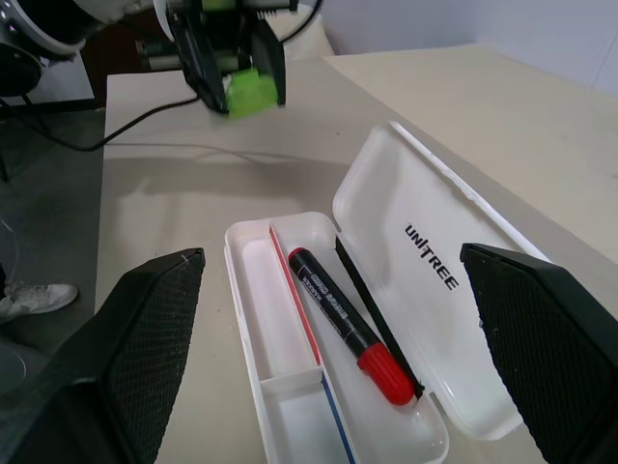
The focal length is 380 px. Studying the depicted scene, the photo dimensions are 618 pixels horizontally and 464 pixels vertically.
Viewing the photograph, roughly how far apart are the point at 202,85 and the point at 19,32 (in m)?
0.18

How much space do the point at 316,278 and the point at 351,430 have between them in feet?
0.30

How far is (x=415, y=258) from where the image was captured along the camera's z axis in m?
0.23

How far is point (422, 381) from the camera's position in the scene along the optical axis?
206 millimetres

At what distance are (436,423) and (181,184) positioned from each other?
0.996 ft

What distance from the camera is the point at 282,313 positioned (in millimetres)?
259

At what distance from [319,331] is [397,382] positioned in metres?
0.06

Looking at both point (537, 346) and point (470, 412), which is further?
point (470, 412)

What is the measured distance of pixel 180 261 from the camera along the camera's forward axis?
8.7cm

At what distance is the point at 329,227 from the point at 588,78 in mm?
668

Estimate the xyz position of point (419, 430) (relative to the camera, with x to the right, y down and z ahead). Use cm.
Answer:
(6.0, 10.4, 19.7)

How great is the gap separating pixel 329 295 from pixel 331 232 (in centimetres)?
7.3

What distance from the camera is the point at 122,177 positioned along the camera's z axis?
0.39 m

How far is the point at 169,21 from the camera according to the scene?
0.708 feet

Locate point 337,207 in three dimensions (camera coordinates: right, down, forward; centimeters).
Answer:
(2.5, -1.8, 29.5)

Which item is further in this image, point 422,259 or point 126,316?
point 422,259

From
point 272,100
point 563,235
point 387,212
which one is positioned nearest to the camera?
point 272,100

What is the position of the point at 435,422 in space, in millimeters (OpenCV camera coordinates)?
(67, 98, 194)

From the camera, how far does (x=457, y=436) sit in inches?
8.08

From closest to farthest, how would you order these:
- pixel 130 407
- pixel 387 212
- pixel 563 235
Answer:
pixel 130 407, pixel 387 212, pixel 563 235

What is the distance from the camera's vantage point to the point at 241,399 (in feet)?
0.72

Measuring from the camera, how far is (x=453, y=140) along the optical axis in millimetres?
482

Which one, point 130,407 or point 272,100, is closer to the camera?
point 130,407
